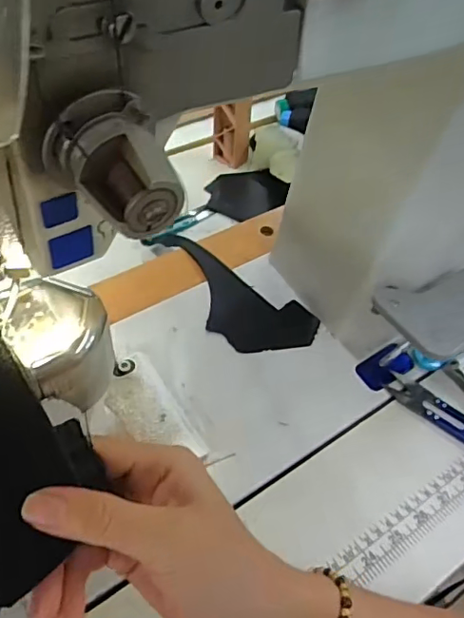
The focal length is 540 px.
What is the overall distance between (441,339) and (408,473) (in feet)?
0.371

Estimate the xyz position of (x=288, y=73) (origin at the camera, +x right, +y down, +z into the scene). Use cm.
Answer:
(1.7, -7.0, 15.8)

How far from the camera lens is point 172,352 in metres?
0.463

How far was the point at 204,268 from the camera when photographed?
0.516 meters

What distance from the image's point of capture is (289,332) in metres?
0.485

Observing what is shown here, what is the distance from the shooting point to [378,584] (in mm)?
366

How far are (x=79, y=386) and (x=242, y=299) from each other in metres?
0.253

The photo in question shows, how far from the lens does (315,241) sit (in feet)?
1.497

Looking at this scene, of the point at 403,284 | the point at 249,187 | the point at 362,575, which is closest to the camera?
the point at 362,575

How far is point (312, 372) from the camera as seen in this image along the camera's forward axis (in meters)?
0.465

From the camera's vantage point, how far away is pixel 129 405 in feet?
1.365

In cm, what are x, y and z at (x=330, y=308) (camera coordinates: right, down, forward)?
(8.8, -0.1, 48.4)

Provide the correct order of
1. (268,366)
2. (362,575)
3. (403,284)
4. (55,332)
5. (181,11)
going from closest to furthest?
1. (181,11)
2. (55,332)
3. (362,575)
4. (403,284)
5. (268,366)

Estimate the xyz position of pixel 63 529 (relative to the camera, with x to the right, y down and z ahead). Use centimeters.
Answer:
(-6.5, 8.4, 21.1)

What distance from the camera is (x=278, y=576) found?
24.4 cm

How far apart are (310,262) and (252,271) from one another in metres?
0.067

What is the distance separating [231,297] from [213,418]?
0.396 feet

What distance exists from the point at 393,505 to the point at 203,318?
21.4cm

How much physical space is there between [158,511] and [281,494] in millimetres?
196

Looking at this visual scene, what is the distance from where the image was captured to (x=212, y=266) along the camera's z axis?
20.37 inches

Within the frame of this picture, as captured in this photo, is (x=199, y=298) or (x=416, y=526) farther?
(x=199, y=298)

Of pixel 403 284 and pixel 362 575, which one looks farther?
pixel 403 284

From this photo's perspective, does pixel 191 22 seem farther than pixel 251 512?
No
